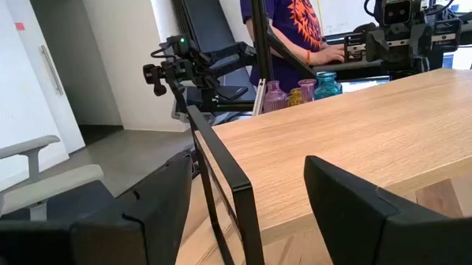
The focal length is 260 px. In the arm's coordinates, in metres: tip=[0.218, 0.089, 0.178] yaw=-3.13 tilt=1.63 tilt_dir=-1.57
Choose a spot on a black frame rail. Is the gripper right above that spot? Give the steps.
Black frame rail: pixel (244, 217)
Going straight down, the gripper lands at: (263, 258)
Offset right in the picture ~ -0.007 m
Offset up in the picture ~ 0.016 m
Picture right, in the arm's axes = (cos(yaw), sin(yaw)) = (cos(-3.13), sin(-3.13)) = (-1.000, -0.012)
Picture up, in the arm's axes = (-sin(yaw), cos(yaw)) = (0.012, -1.000)
Move = offset right * picture right + offset up * picture up = -0.007 * (-1.000, -0.012) + 0.016 * (0.012, -1.000) = (0.007, -0.016) m
Target = tip + move = (0.218, 0.089) + (0.007, -0.016) = (0.225, 0.073) m
Distance to move = sqrt(0.007**2 + (-0.016)**2) = 0.017 m
Lined up (within 0.02 m)? 0.017 < 0.02, so yes
